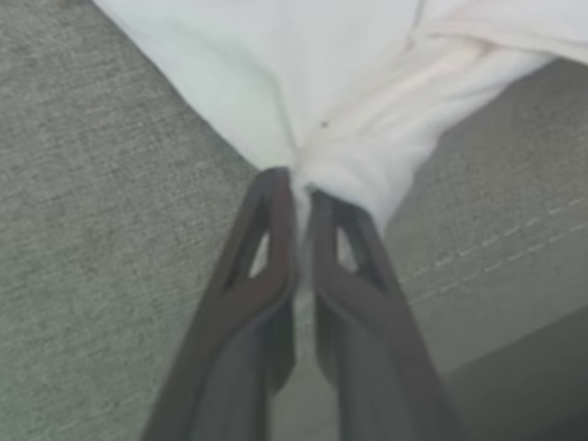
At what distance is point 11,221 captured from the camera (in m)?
0.142

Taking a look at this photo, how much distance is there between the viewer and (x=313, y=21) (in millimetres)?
137

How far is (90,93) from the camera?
0.142 metres

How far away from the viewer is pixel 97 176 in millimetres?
144

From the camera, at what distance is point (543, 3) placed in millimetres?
135

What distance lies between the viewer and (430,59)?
0.135 meters

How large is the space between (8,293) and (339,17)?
0.090 m

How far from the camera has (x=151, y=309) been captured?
150 millimetres

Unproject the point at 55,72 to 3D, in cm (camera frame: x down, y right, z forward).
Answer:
(-3.1, -5.0, 14.1)

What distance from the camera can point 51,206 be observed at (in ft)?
0.469

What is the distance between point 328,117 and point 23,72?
0.064 metres

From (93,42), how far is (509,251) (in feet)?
0.384

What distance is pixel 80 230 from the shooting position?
0.476ft

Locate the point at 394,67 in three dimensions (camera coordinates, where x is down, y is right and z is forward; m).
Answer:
(-0.032, 0.021, 0.136)

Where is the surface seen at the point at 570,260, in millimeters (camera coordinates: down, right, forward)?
(11, 78, 185)
